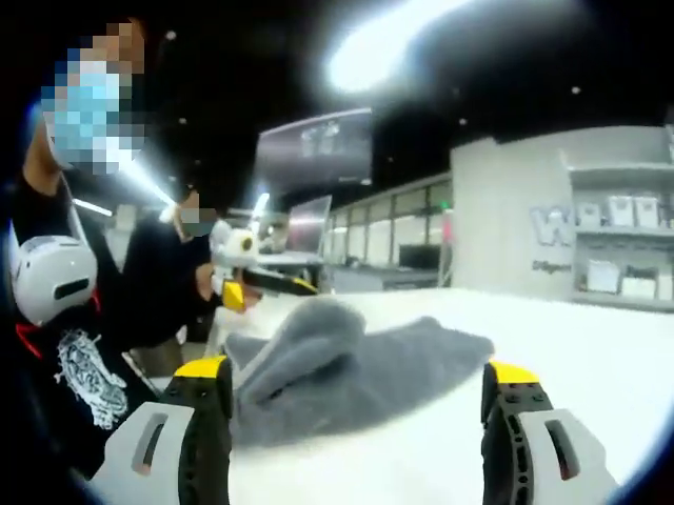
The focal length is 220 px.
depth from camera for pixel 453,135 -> 263.0 cm
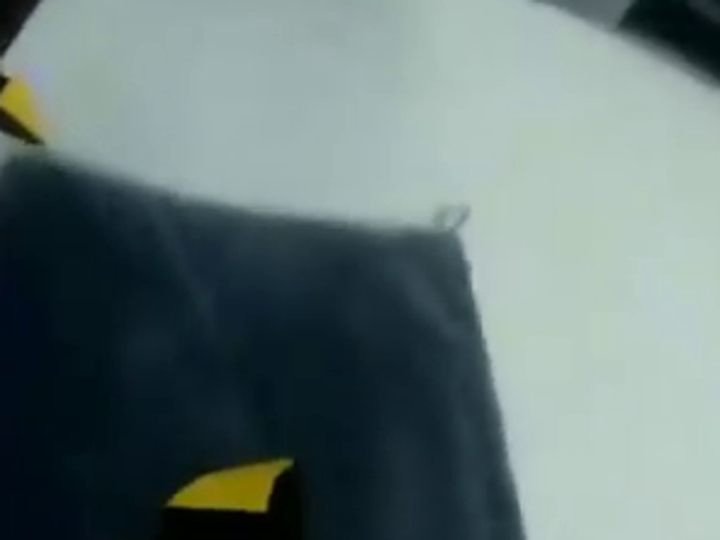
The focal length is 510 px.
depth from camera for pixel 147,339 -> 27.6 cm
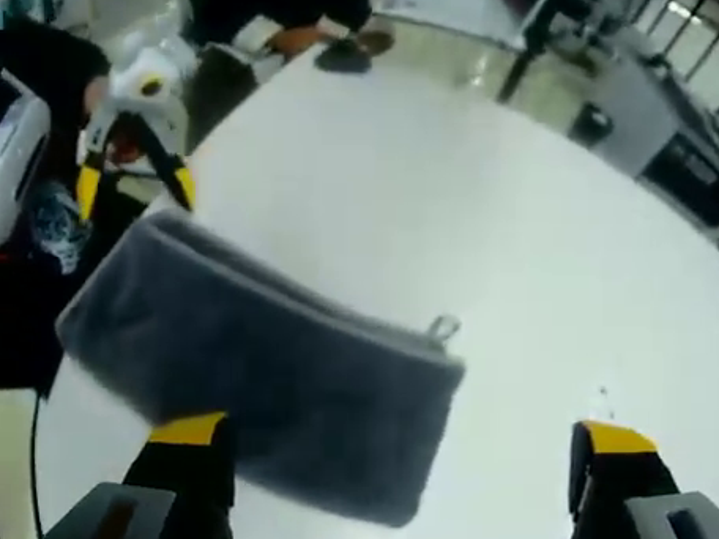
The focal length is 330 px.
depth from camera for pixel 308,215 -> 36.0 cm
